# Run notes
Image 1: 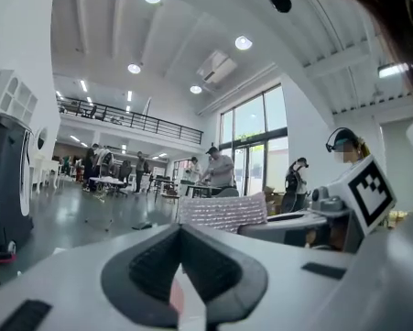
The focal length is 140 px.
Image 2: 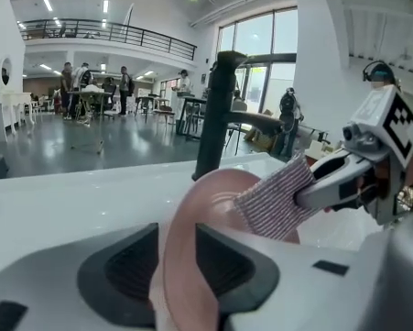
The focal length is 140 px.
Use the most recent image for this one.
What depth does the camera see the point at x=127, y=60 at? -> about 13 ft
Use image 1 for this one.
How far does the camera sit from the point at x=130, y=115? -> about 18 ft
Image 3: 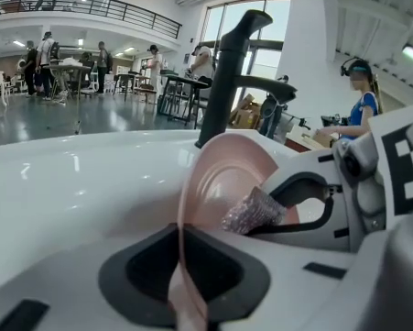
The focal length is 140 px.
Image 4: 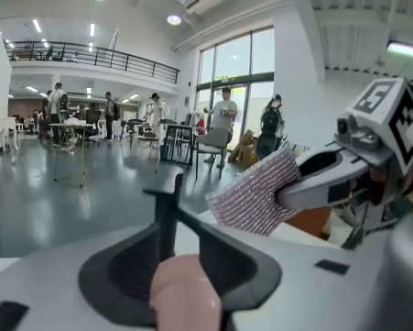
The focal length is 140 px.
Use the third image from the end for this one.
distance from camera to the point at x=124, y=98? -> about 12 ft
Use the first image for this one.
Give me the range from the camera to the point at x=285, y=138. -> about 13 ft
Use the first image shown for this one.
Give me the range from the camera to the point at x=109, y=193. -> about 12 ft
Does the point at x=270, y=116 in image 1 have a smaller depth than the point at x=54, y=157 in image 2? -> no
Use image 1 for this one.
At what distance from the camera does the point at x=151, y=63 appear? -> about 16 ft
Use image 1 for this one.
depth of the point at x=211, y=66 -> about 14 ft
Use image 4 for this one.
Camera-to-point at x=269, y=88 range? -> about 12 ft
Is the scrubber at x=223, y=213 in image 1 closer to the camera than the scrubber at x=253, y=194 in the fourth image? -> no
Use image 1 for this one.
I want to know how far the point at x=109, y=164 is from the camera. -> about 12 ft
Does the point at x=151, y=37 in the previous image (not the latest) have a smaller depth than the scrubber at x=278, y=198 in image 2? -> no
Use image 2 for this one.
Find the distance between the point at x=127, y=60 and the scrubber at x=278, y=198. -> about 21 ft
